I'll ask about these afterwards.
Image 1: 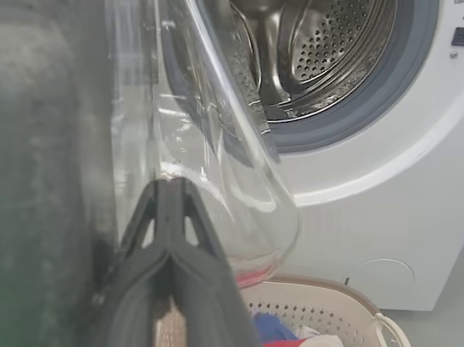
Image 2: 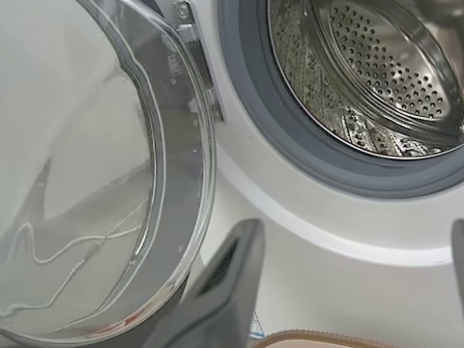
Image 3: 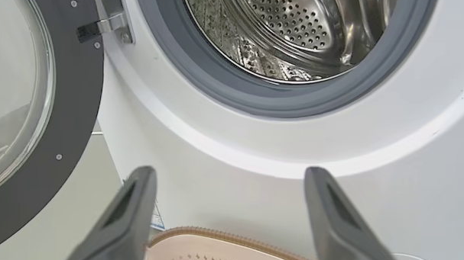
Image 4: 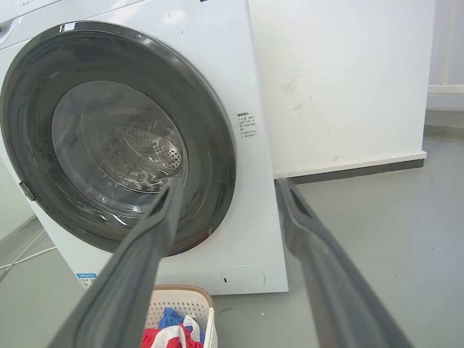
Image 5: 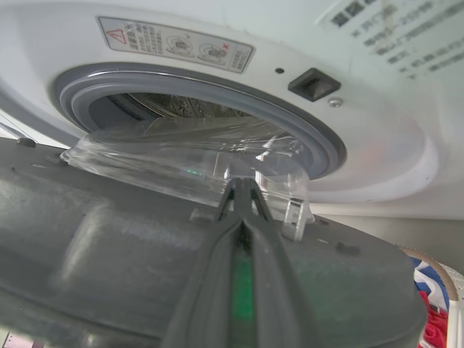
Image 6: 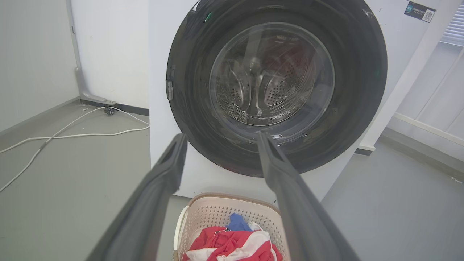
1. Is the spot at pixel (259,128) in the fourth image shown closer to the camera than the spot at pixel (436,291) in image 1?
Yes
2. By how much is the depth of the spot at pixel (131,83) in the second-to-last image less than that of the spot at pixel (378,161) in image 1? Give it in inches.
16.9
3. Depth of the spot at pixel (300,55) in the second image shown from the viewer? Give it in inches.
33.6
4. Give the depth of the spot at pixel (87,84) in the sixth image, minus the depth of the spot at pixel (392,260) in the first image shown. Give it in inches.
16.1
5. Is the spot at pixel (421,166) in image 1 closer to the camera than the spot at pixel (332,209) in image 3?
No
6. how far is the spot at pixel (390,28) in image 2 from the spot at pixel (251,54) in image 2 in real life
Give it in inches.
14.3
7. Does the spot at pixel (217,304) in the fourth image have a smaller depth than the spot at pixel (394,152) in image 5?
No
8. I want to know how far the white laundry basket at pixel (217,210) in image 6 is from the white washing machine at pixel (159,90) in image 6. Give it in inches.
16.0
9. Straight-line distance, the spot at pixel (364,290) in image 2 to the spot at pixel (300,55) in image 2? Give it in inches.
17.6
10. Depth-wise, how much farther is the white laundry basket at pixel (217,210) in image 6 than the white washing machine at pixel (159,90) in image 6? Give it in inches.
4.3
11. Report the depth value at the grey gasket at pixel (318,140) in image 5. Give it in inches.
7.9
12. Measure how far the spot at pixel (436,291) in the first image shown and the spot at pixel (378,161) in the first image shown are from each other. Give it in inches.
10.9
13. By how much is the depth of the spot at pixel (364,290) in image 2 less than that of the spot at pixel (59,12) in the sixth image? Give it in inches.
9.8
